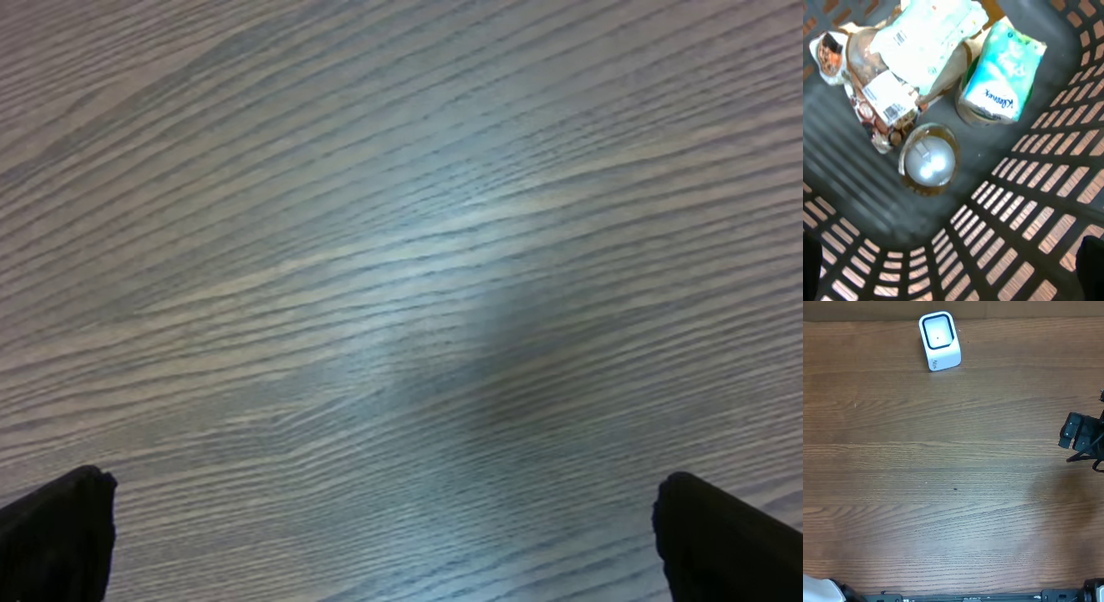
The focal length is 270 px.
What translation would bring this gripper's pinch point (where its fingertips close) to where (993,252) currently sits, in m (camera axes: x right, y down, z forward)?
(0.032, 0.039, 0.101)

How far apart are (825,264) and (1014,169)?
0.19m

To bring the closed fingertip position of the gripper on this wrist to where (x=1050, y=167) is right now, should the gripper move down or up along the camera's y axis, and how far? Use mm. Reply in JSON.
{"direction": "up", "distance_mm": 20}

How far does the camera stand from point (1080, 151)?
0.20 m

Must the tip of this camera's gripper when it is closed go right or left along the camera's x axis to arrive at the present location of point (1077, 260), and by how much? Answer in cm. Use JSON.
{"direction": "right", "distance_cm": 4.8}

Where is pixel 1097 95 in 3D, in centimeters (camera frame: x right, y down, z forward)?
(13.1, -5.0, 24.9)

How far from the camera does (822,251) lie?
22.3 cm

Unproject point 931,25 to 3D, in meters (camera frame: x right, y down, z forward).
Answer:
(-0.023, -0.131, 0.284)

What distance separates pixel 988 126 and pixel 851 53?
17.7cm

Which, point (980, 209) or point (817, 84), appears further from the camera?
point (817, 84)

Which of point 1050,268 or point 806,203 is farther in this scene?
point 806,203

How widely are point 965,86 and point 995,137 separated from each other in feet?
0.37

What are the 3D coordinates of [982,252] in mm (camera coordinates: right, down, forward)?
(22, 77, 207)

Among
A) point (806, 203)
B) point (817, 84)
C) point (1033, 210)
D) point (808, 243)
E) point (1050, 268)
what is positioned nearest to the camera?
point (808, 243)

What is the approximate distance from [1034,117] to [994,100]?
4.91 inches

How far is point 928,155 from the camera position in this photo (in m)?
0.16

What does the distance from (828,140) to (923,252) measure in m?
0.17

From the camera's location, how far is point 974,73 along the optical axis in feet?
0.83

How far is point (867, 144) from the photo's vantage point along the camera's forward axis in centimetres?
32.1

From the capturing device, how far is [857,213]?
0.32 m

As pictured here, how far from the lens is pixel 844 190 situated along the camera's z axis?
0.32 metres

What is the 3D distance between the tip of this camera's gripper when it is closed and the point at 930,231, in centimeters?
24.0

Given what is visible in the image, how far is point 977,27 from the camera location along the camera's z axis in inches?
12.01

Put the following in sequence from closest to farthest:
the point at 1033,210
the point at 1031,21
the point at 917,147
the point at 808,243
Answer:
the point at 808,243 < the point at 917,147 < the point at 1033,210 < the point at 1031,21

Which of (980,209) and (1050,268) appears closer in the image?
(1050,268)

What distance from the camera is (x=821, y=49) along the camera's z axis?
0.891ft

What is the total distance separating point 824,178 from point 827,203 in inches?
1.33
